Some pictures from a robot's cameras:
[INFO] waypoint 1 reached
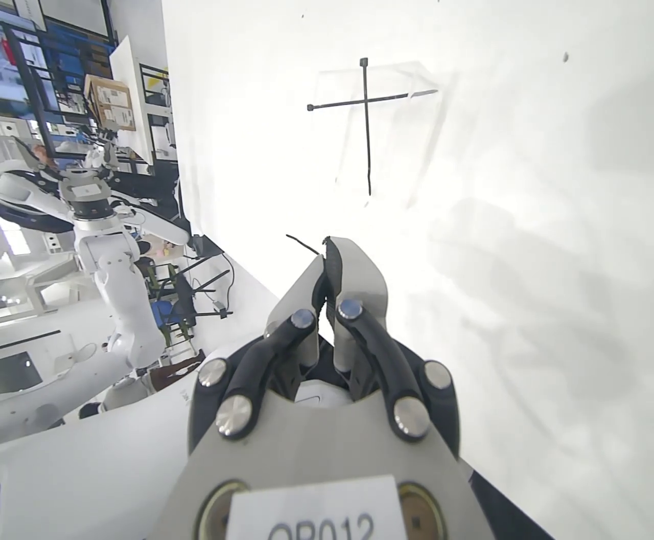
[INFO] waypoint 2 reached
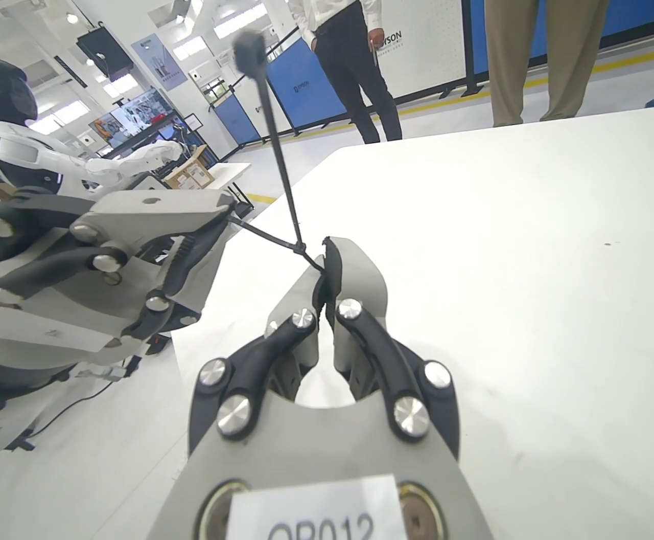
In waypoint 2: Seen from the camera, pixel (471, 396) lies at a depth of 16.2 cm.
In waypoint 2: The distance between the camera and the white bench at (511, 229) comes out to 23.7 cm.
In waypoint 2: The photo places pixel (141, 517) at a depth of 87.7 cm.
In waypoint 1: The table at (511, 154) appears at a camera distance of 14.5 cm.
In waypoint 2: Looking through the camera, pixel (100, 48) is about 346.4 cm away.
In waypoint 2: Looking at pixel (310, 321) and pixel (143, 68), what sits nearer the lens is pixel (310, 321).
